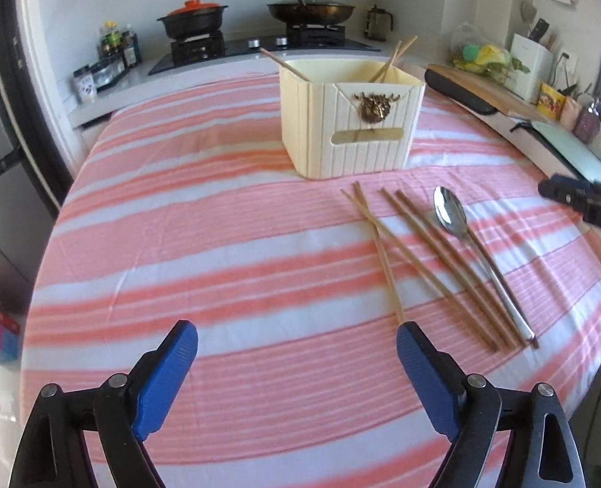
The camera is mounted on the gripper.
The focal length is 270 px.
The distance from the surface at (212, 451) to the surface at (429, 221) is 30.5 cm.
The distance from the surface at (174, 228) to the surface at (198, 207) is 3.8 cm.
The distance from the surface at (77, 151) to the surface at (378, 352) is 85.7 cm.
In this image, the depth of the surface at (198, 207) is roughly 29.4 cm.
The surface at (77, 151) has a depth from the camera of 55.2 cm.
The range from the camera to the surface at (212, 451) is 14.1 cm.
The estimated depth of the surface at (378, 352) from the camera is 19.3 cm.
